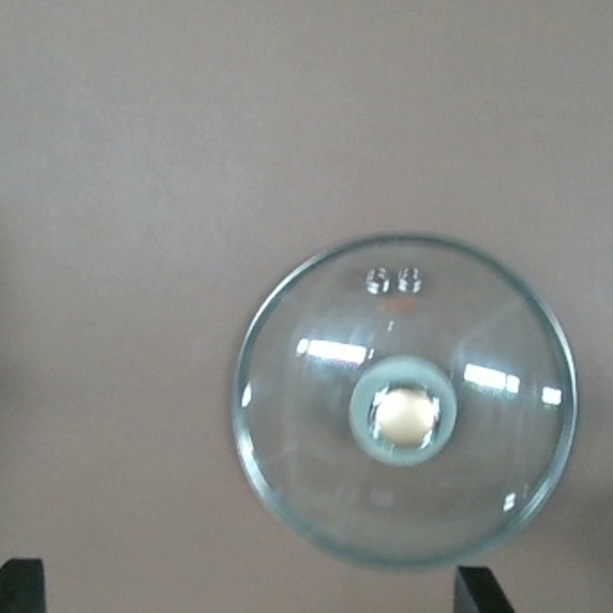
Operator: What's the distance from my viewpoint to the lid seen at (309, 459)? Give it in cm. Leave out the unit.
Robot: 50.9
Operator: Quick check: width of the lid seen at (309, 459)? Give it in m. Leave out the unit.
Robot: 0.244
